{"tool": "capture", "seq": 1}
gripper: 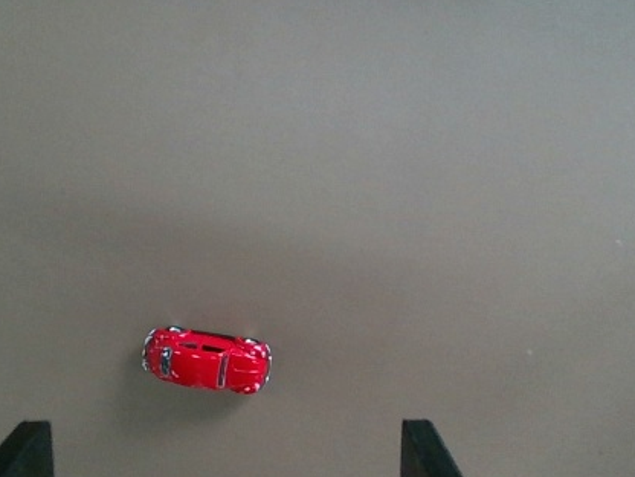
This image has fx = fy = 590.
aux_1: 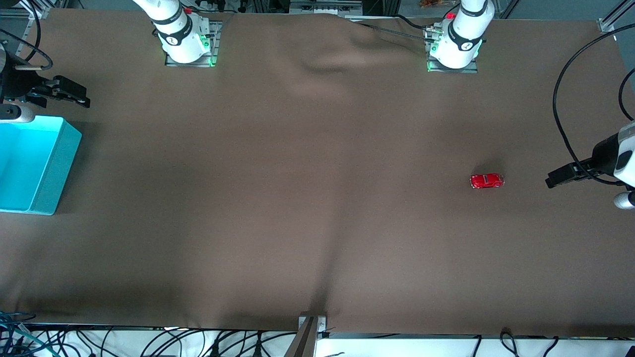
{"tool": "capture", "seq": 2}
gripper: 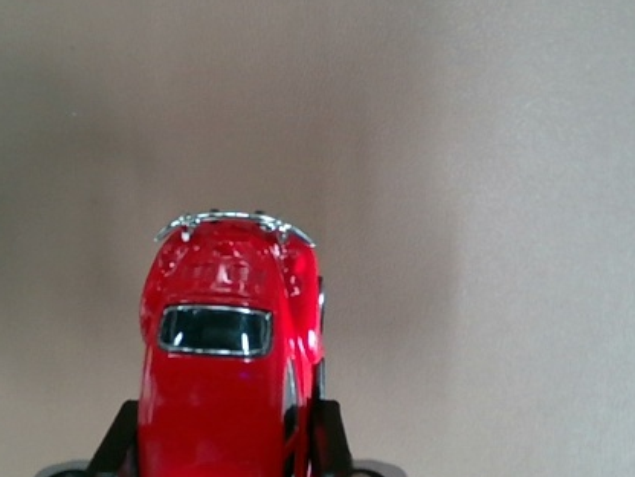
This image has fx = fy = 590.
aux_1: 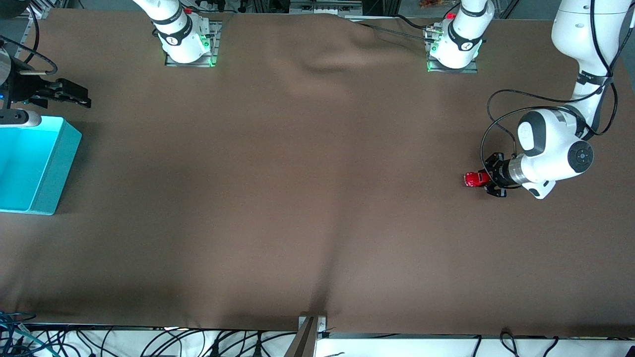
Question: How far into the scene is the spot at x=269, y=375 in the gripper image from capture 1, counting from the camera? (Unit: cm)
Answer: 54.1 cm.

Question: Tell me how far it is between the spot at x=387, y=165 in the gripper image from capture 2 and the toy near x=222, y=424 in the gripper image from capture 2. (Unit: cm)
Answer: 8.3 cm.

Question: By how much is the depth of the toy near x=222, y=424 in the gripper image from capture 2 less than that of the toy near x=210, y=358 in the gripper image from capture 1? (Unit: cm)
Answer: 37.4 cm.

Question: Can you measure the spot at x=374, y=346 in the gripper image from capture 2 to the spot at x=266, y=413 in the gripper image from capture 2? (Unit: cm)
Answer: 6.4 cm.

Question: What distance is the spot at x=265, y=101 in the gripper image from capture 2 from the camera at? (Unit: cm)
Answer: 16.5 cm.

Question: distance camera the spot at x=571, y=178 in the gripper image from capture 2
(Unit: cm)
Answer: 16.4 cm.

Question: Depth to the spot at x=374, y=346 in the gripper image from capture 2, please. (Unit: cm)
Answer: 18.4 cm.

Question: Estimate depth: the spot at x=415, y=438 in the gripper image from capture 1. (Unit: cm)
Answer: 14.3 cm.

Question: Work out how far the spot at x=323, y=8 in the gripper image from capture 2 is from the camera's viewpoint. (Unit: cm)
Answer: 15.7 cm.

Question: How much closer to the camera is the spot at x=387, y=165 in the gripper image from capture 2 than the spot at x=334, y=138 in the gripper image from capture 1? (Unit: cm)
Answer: 34.5 cm.

